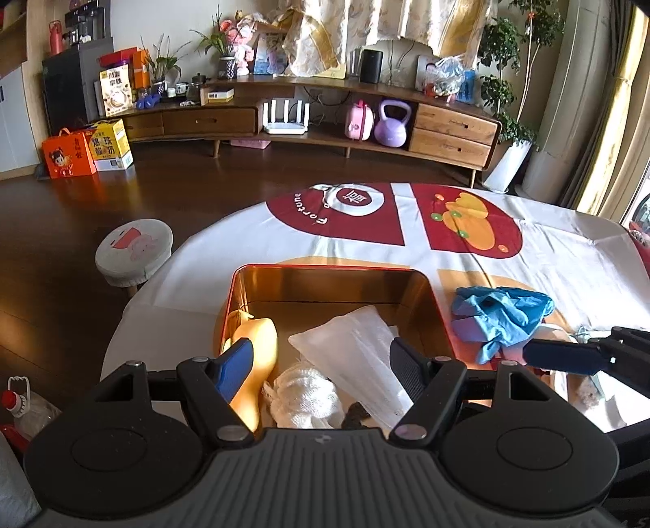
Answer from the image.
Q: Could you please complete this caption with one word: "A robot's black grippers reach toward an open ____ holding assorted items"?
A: Box
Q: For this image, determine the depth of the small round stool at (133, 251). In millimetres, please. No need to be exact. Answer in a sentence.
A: I'd estimate 794 millimetres.
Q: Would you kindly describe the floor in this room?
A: The floor is dark brown and looks like glossy wood.
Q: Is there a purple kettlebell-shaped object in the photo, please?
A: Yes, on the low wooden furniture.
